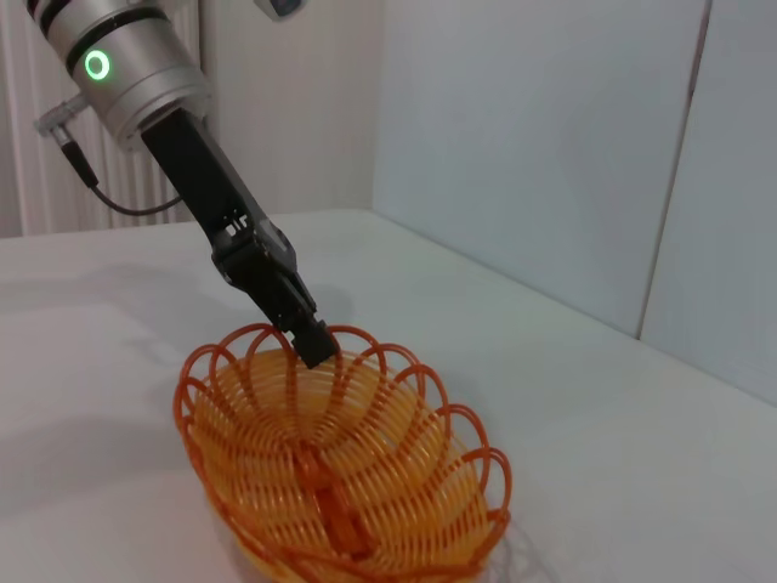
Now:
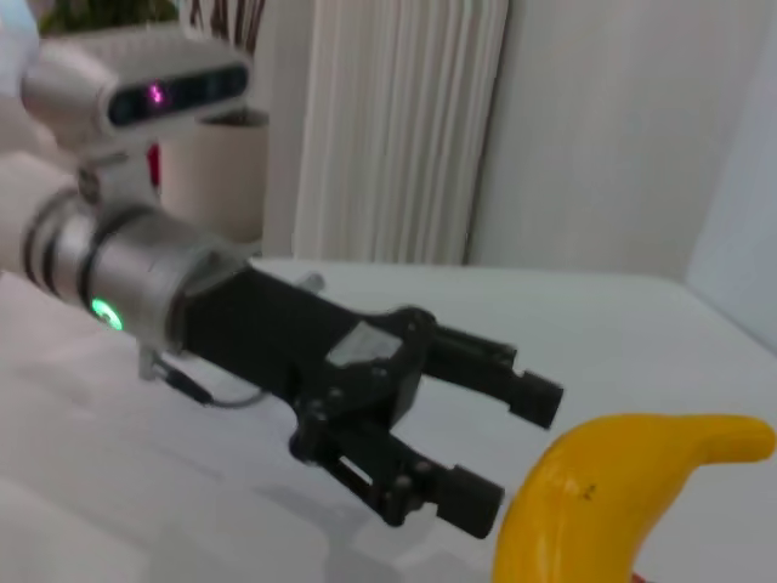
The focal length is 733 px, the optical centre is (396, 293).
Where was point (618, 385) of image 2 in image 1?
[322, 267]
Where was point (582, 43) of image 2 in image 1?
[273, 34]
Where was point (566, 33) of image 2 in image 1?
[258, 27]
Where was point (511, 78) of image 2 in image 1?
[220, 77]
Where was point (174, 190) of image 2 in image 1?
out of view
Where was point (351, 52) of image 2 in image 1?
[52, 68]
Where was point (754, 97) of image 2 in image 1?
[392, 43]
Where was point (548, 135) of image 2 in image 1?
[262, 122]
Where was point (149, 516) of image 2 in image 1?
out of view
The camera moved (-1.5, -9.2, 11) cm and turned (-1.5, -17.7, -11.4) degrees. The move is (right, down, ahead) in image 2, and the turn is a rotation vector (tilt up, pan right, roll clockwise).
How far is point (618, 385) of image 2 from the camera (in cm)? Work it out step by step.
Match in image 1: (322, 267)
Lens distortion: small
Without the rotation = (322, 267) rotated by (1.5, 17.7, 11.4) degrees = (558, 256)
Parallax in y = 256 − 385 = -129 px
Pixels from centre = 256 − 293 = -37 px
Depth = (focal length × move down − pixels from centre × move ahead) / parallax = (733 × (-9.2) − (-37) × 11) / (-129) = (-6743.6 − (-407)) / (-129) = -6336.6 / (-129) = 49.1 cm
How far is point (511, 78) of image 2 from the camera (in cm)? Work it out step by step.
Match in image 1: (220, 77)
Lens distortion: small
Without the rotation = (220, 77) rotated by (1.5, 17.7, 11.4) degrees = (495, 52)
Parallax in y = 52 − 78 = -26 px
Pixels from centre = 52 − 293 = -241 px
Depth = (focal length × move down − pixels from centre × move ahead) / parallax = (733 × (-9.2) − (-241) × 11) / (-26) = (-6743.6 − (-2651)) / (-26) = -4092.6 / (-26) = 157.4 cm
